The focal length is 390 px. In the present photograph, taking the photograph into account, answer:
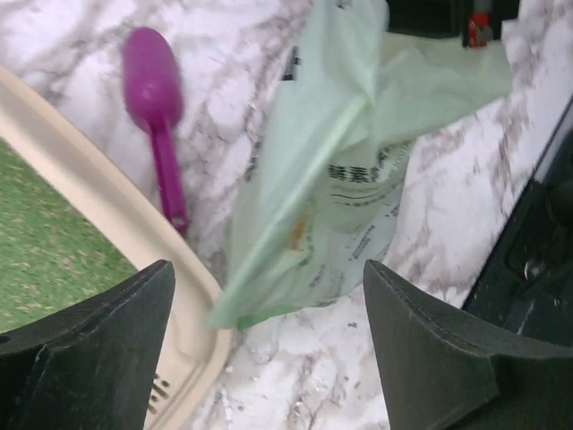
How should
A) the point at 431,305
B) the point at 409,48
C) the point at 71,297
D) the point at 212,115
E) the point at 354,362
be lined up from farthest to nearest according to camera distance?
the point at 212,115
the point at 354,362
the point at 71,297
the point at 409,48
the point at 431,305

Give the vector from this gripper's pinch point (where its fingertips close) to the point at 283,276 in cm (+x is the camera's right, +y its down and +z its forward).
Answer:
(0.5, 1.3, 6.4)

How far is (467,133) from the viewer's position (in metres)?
0.453

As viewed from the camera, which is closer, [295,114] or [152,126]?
[295,114]

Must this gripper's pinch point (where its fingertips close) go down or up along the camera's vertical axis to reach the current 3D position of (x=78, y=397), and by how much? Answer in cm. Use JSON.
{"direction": "down", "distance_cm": 1.7}

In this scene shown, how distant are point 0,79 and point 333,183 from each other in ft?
0.983

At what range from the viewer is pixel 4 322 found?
13.79 inches

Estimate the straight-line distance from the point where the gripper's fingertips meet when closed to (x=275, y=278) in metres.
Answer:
0.063

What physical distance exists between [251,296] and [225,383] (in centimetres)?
21.4

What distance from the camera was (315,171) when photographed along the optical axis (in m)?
0.182

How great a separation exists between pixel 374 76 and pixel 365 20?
3.3 cm

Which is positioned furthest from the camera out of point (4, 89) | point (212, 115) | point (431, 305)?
point (212, 115)

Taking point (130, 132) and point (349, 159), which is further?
point (130, 132)

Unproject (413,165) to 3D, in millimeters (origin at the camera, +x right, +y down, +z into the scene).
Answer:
(144, -56, 439)

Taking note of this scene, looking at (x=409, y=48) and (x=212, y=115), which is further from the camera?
(x=212, y=115)

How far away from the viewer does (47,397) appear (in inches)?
2.70

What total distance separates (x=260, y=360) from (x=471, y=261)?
25.4 centimetres

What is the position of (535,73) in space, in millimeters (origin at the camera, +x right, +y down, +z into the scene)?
(309, -176, 477)

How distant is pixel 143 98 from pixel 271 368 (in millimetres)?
296

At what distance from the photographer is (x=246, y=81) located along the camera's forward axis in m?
0.434

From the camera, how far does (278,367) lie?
1.272ft

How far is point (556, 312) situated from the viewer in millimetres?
426

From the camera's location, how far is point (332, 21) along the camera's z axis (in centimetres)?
19.6

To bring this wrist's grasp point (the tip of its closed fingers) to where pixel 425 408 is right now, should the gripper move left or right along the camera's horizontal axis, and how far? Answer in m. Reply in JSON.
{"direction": "right", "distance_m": 0.038}

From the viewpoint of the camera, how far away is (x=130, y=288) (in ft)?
0.363

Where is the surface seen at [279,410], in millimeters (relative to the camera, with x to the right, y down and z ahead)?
(-7, 194, 381)

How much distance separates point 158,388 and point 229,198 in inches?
7.66
